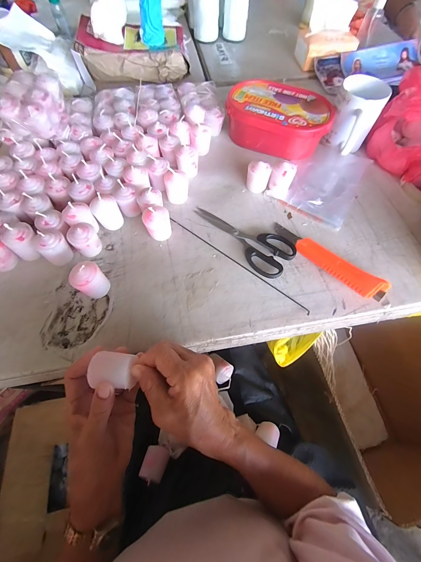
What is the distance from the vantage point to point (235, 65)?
651 mm

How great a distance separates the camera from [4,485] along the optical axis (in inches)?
29.40

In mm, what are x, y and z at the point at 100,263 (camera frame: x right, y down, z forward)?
(-168, -26, 376)

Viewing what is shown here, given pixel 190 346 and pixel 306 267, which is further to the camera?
pixel 306 267

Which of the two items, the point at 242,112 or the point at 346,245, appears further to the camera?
the point at 242,112

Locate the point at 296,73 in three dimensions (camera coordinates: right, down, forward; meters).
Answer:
(0.217, -0.522, 0.624)

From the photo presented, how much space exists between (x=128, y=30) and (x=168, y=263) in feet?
1.980

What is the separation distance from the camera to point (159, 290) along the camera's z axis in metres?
0.352

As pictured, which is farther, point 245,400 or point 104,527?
point 245,400

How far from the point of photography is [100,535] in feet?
0.848

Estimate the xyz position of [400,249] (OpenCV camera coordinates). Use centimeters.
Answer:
(29.5, -4.8, 38.4)

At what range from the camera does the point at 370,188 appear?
43.9 cm

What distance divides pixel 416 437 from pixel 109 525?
72.7 centimetres

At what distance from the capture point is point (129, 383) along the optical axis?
255 mm

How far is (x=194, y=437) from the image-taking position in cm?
23.3

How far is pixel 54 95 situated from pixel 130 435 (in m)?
0.546

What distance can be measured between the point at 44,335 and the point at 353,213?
50.1 cm

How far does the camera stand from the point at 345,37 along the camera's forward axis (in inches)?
23.48

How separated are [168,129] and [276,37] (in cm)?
57.4

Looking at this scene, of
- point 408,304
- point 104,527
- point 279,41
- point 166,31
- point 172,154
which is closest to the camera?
point 104,527

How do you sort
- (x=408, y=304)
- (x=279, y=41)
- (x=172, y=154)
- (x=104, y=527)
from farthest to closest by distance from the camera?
1. (x=279, y=41)
2. (x=172, y=154)
3. (x=408, y=304)
4. (x=104, y=527)

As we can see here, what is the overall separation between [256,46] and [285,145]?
0.481m

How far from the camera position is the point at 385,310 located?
1.133ft
